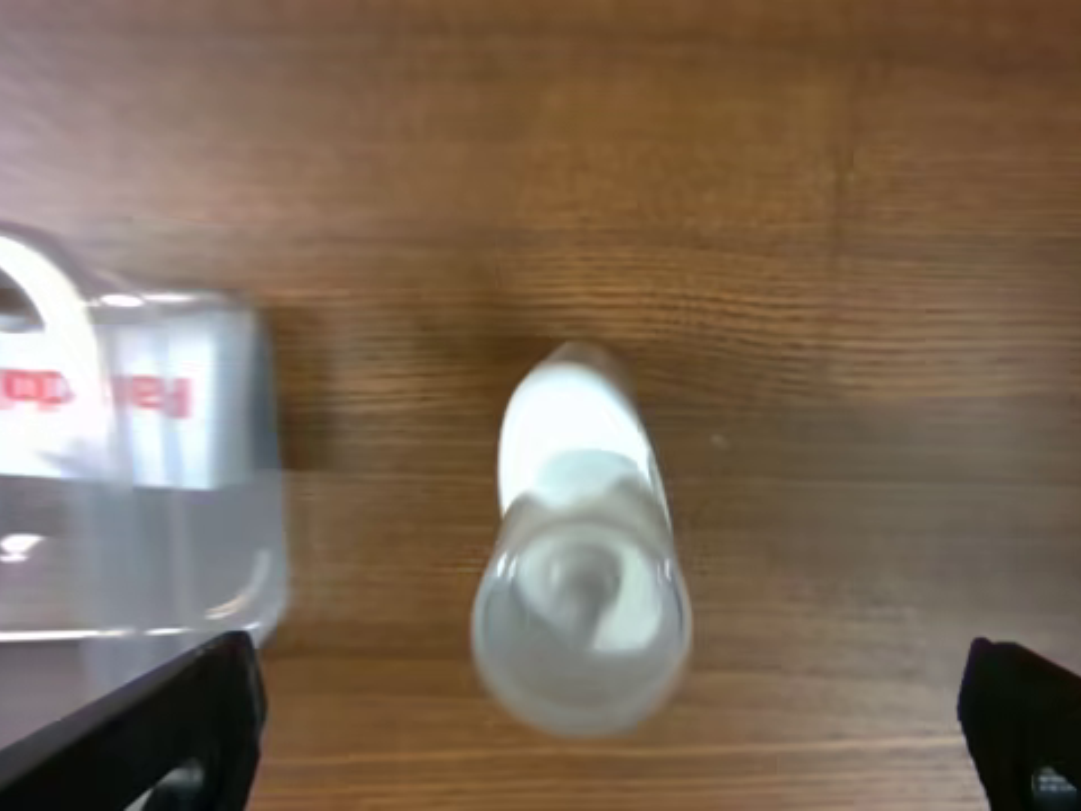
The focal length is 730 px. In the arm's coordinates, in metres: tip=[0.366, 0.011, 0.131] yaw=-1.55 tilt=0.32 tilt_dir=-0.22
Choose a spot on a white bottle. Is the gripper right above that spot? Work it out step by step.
White bottle: at (579, 611)
Spot straight below the gripper: (626, 655)
Gap right in the image: about -0.007 m
Gap up in the image: about 0.005 m
Image right, in the arm's axes = (cos(yaw), sin(yaw)) = (cos(-1.55), sin(-1.55)) = (0.021, -1.000)
Image up, in the arm's axes = (-sin(yaw), cos(yaw)) = (1.000, 0.021)
Move = gap right * image right + gap up * image up = -0.007 * (0.021, -1.000) + 0.005 * (1.000, 0.021) = (0.005, 0.007) m
Target = tip + move = (0.366, 0.011) + (0.005, 0.007) = (0.371, 0.018) m
Length of the move = sqrt(0.005^2 + 0.007^2) = 0.009 m
Lined up (within 0.02 m)? 0.009 < 0.02, so yes
